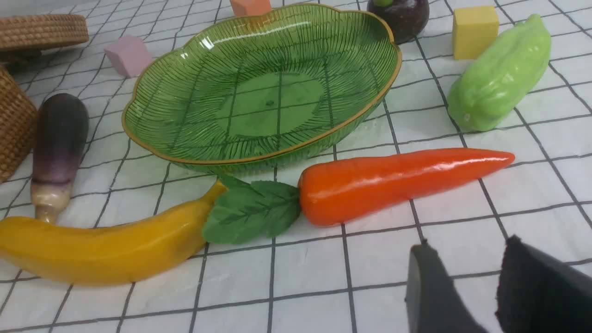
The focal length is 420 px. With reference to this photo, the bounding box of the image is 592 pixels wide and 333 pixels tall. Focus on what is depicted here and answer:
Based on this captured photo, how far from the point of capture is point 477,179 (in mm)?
286

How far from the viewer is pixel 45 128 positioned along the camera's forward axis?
1.261 ft

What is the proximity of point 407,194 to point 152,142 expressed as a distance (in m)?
0.223

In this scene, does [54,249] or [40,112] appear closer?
[54,249]

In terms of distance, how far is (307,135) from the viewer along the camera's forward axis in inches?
14.15

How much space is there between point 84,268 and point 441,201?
0.235 metres

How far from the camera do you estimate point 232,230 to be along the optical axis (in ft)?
0.837

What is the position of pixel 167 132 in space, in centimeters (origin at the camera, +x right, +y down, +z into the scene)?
(-12.9, -3.9, 39.3)

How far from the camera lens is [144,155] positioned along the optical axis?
38.7 cm

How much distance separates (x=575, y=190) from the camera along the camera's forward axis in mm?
264

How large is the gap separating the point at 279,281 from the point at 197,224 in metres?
0.068

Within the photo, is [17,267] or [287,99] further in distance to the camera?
[287,99]

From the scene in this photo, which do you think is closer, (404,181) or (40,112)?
(404,181)

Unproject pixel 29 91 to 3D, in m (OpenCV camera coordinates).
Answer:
(-0.354, -0.107, 0.542)

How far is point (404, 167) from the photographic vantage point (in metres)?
0.272

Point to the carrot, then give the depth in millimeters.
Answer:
(398, 180), 268 millimeters

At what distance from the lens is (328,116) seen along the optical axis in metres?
0.373

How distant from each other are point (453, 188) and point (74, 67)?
0.522m
